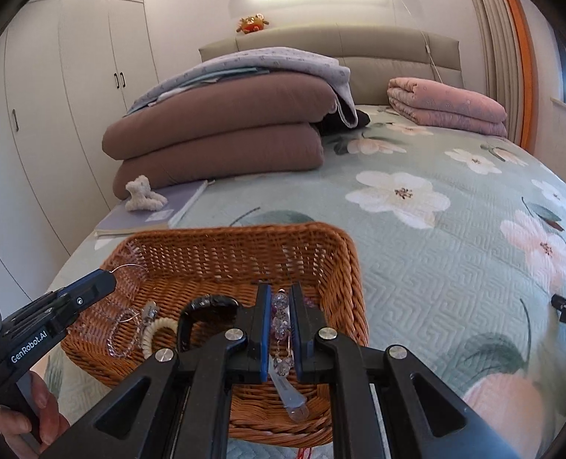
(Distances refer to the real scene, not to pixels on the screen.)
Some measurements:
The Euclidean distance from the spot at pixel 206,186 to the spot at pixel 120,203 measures 0.28 m.
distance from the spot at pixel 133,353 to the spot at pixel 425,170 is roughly 0.61 m
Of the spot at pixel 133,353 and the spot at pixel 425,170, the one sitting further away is the spot at pixel 425,170.
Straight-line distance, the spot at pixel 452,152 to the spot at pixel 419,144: 0.11 m.
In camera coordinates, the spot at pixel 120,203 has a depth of 0.52 m.
